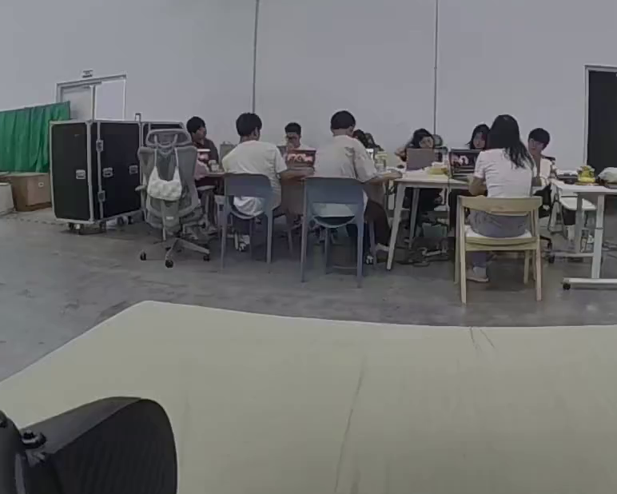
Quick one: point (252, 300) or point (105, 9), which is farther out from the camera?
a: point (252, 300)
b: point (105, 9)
b
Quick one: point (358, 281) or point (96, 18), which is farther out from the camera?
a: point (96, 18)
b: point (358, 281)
a
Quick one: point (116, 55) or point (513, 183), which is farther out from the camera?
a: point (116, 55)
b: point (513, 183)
a
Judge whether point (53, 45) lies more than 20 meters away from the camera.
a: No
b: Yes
a
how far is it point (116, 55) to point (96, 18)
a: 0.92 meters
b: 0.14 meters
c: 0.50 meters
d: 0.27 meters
a
